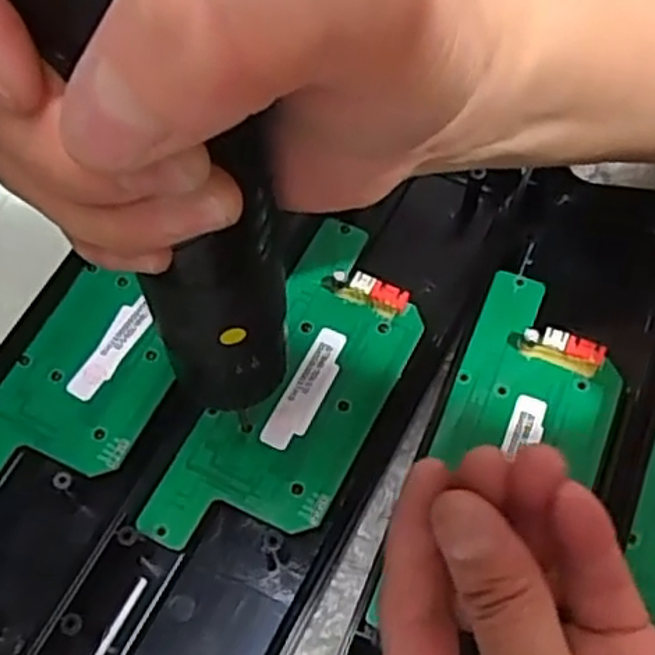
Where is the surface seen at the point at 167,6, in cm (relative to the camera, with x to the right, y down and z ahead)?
(-1.9, -3.8, 10.1)

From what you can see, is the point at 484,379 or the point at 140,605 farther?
the point at 484,379

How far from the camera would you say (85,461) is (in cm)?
26.7

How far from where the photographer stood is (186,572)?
0.836ft

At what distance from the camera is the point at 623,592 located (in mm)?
186

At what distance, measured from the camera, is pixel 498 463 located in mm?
178

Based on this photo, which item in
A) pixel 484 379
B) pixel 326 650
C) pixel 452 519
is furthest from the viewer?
pixel 484 379

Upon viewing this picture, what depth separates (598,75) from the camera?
0.200 metres

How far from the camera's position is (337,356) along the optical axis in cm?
28.5

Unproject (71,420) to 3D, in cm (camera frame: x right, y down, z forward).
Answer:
(-8.9, 3.3, 27.2)

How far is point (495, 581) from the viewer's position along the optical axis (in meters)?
0.168

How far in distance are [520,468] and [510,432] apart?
0.097m

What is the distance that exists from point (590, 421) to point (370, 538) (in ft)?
0.281

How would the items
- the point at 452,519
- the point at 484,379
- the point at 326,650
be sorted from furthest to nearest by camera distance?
the point at 484,379 → the point at 326,650 → the point at 452,519

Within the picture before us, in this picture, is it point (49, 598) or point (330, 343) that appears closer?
point (49, 598)

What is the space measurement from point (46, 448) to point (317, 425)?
0.094 m

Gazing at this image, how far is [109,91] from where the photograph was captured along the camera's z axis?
10.8 cm

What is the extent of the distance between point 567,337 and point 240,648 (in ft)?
0.504

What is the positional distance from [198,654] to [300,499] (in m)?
0.059

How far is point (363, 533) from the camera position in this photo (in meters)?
0.266

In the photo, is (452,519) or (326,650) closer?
(452,519)

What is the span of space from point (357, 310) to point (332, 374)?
2.8cm

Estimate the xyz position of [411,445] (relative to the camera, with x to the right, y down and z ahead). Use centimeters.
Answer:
(3.0, 4.3, 27.9)
